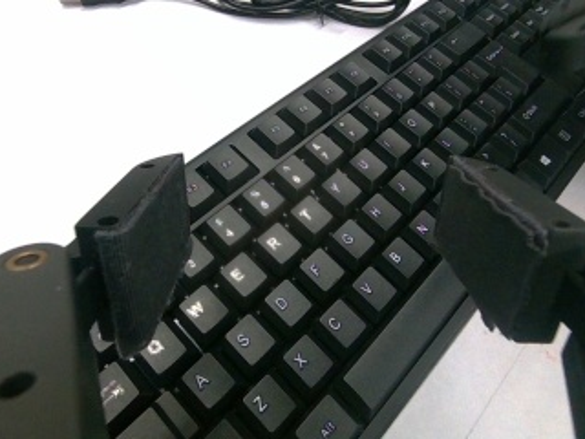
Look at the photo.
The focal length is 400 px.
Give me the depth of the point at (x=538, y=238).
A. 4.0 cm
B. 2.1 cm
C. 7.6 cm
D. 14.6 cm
C. 7.6 cm
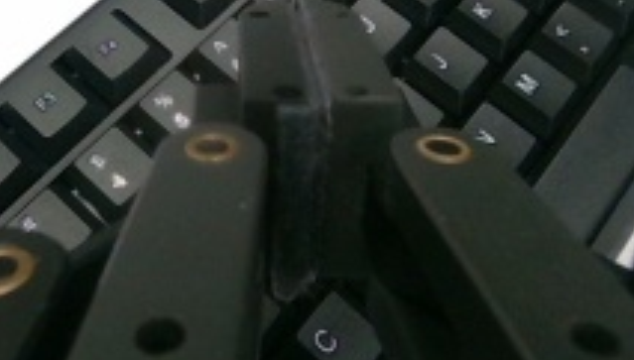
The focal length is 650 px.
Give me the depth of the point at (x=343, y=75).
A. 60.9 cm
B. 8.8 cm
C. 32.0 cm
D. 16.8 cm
B. 8.8 cm
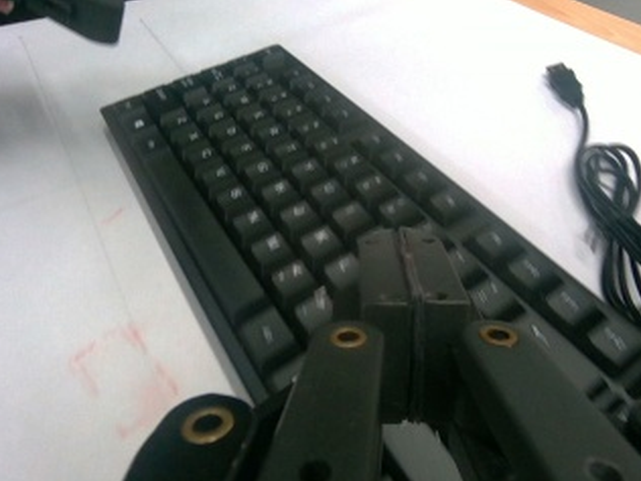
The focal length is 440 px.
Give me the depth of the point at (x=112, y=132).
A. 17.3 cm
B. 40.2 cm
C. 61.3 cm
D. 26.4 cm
D. 26.4 cm
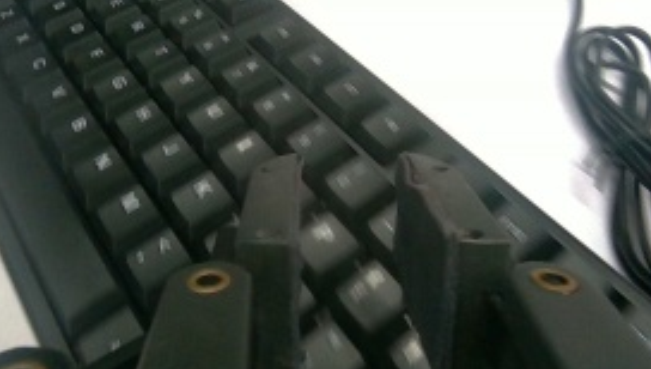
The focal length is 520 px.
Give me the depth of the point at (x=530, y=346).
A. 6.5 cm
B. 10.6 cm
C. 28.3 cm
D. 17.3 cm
A. 6.5 cm
